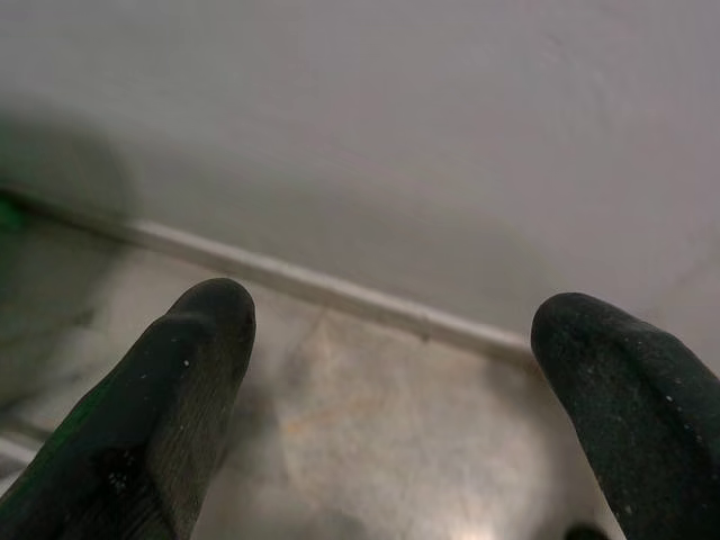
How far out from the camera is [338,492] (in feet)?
2.113

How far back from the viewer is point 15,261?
85.5 centimetres

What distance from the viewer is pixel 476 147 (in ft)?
1.132

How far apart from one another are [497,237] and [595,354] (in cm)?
36.9

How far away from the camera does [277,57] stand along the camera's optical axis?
0.336 meters

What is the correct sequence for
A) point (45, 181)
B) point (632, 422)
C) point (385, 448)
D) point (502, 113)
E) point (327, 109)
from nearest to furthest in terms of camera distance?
point (632, 422) < point (502, 113) < point (327, 109) < point (385, 448) < point (45, 181)

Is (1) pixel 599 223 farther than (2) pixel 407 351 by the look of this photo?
No

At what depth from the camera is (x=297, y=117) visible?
0.387m

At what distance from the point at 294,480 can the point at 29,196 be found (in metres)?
0.692

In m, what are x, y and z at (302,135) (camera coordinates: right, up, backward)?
(-0.056, 0.116, -0.405)

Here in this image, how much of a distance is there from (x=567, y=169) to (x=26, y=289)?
939 millimetres

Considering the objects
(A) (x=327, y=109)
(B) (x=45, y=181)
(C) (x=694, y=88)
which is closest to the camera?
(C) (x=694, y=88)

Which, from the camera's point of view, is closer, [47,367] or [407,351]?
[407,351]

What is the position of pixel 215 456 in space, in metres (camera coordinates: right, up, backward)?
(-0.028, -0.035, -0.084)

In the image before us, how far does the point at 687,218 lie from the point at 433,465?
0.472 metres

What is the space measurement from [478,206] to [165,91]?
0.303 metres

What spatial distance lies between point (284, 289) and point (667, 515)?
28.34 inches

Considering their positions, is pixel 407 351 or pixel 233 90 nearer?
pixel 233 90

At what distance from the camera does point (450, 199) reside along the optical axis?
1.345 ft

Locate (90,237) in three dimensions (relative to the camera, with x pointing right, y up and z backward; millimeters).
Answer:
(-522, 53, -859)

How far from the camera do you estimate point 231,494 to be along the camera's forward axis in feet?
2.140

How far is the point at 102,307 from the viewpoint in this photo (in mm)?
825

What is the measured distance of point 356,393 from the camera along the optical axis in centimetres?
69.6
